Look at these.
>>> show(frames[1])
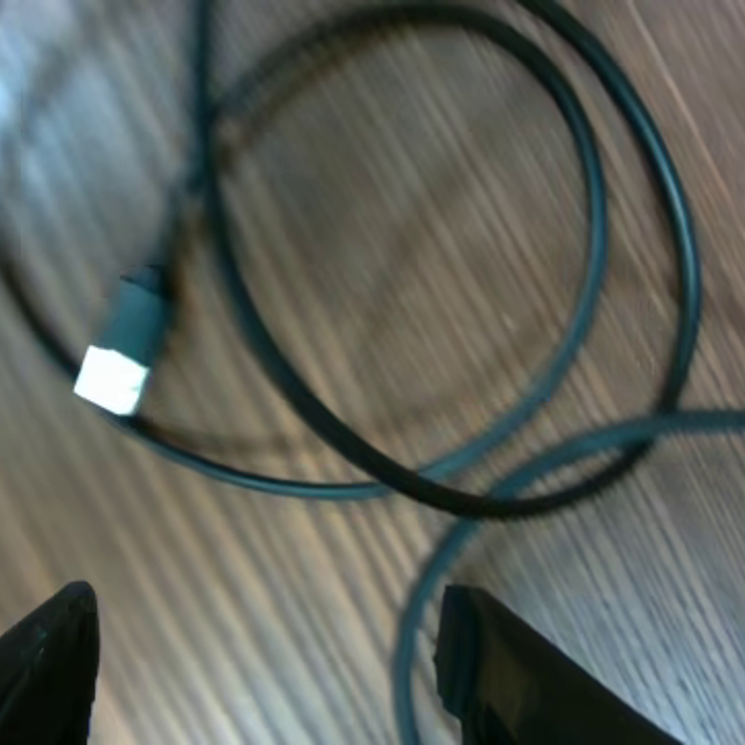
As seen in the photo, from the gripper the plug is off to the left.
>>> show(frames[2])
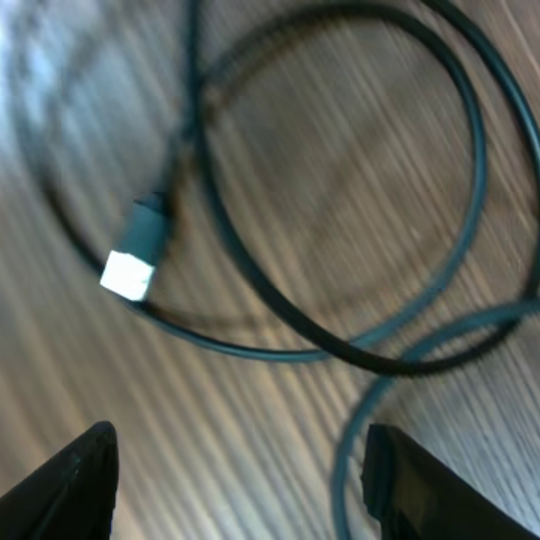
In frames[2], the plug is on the left.
